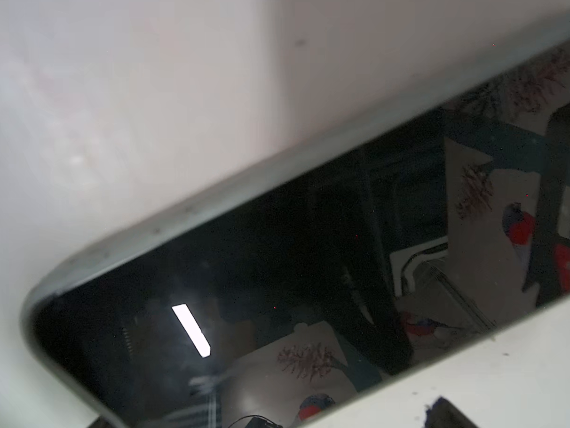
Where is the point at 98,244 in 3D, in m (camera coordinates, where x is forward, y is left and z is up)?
(0.064, 0.038, -0.006)

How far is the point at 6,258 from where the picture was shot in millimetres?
61

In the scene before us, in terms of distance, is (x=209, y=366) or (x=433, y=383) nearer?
(x=209, y=366)

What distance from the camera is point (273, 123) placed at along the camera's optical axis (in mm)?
62

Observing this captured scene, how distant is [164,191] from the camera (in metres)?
0.062

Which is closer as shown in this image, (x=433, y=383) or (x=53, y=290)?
(x=53, y=290)

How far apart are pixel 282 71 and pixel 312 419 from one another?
0.096 meters

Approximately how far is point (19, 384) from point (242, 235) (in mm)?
65

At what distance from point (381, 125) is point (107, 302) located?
0.069 metres

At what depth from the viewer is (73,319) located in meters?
0.068

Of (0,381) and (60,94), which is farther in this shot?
(0,381)

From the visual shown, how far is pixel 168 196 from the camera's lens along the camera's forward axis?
0.207 ft

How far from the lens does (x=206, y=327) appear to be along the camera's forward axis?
7.7cm

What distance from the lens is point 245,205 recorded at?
6.7cm

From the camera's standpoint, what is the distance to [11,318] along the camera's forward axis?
0.217ft

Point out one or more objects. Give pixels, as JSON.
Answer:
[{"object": "pale case", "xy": [341, 250]}]

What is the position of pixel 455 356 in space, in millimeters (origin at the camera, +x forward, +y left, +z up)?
(103, -56, -44)

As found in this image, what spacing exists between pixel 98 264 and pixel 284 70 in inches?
2.04
